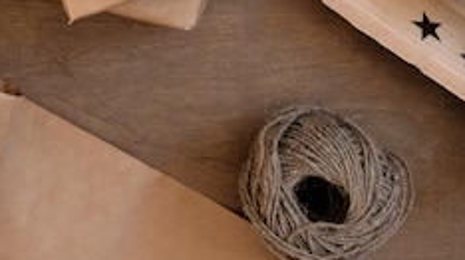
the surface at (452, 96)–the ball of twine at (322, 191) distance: 8.3 cm
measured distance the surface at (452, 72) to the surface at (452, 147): 4.8 cm
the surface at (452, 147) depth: 96.0 cm
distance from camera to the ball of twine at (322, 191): 95.6 cm
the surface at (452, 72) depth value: 92.8 cm
